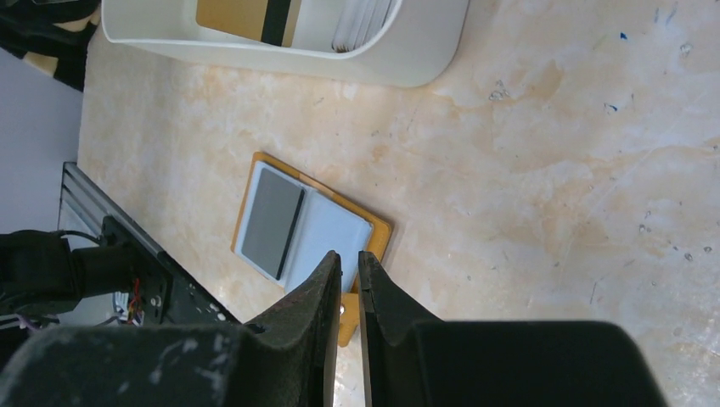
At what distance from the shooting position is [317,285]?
10.3cm

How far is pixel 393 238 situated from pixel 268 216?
12.1 centimetres

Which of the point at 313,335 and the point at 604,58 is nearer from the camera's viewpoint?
the point at 313,335

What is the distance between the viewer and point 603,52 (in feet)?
0.60

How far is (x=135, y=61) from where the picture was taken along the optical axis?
0.48 metres

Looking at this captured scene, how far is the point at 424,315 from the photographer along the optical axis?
8.5 cm

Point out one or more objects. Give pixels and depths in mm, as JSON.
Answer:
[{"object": "tabletop", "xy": [526, 170], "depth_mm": 206}]

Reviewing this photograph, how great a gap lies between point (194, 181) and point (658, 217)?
40.4 cm

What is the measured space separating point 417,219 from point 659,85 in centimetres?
14.4

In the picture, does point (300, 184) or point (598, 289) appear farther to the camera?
point (300, 184)

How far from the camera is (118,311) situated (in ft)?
1.73

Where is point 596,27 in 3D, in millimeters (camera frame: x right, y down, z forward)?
(120, -91, 184)

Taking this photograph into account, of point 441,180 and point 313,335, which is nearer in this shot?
point 313,335

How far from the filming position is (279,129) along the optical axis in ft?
1.06

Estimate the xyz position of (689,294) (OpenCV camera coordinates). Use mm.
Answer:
(152, 41, 167)

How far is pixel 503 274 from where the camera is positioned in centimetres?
21.6

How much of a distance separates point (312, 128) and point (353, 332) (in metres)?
0.17

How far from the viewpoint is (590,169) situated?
188 mm
